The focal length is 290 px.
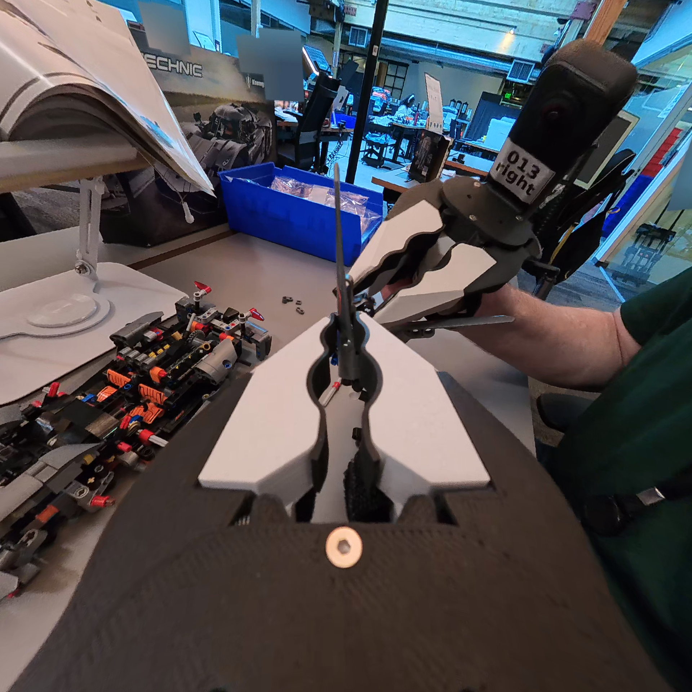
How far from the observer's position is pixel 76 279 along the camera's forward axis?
14.95 inches

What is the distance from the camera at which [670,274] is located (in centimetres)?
317.1

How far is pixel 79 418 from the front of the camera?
0.684ft

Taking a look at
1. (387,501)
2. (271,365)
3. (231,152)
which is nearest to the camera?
(271,365)

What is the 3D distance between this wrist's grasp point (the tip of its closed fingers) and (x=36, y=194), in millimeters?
3124

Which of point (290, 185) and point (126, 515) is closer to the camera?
point (126, 515)

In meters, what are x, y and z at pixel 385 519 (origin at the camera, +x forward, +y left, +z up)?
(0.211, -0.028, -0.126)

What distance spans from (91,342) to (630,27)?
810.9cm

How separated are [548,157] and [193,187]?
0.548m

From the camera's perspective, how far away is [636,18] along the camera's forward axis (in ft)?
14.773

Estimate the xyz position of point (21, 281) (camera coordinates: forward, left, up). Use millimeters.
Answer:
(365, 408, 81)

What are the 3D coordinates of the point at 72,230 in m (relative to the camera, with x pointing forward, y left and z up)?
(0.477, 0.449, 0.189)

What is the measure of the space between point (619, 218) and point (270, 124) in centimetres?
465.2

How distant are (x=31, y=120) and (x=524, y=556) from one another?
36.0 centimetres

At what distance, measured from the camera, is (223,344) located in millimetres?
285

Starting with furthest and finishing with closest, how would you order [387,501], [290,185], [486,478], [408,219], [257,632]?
[290,185] > [387,501] > [408,219] > [486,478] > [257,632]

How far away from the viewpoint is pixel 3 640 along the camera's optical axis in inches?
6.09

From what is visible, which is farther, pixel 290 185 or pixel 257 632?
pixel 290 185

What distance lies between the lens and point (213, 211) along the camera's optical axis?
0.578 meters

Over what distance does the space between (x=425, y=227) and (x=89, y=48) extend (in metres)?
0.416

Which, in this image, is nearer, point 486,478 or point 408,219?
point 486,478

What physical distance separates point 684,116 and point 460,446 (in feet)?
19.436

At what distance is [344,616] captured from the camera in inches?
1.65

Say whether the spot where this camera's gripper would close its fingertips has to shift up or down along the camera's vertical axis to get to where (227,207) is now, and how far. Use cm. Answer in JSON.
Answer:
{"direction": "up", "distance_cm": 25.6}

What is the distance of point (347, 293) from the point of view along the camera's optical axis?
0.138 m

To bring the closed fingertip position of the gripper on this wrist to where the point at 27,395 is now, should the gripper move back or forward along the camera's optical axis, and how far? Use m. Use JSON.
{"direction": "forward", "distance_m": 0.105}

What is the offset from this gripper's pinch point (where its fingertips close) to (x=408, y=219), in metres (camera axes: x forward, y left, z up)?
(0.036, -0.041, 0.066)
